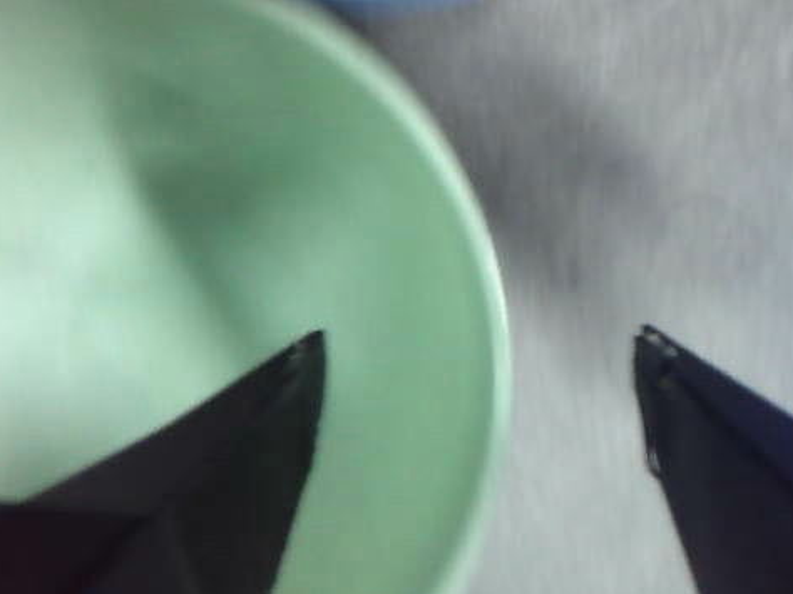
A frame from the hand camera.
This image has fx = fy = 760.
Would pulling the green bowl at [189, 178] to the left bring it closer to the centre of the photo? no
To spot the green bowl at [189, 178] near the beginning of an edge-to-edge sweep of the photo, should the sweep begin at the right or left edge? left
